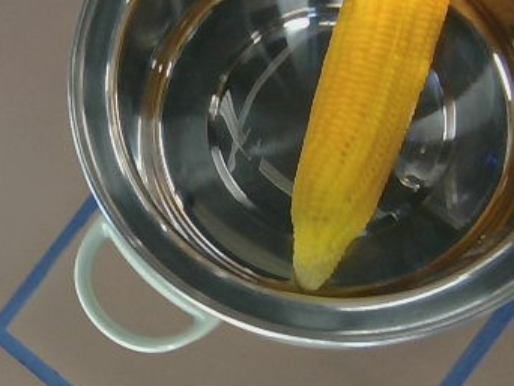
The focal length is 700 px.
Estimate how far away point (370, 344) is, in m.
0.279
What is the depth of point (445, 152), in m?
0.373
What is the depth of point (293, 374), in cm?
40.8
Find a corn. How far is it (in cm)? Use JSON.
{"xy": [377, 59], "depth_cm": 33.6}
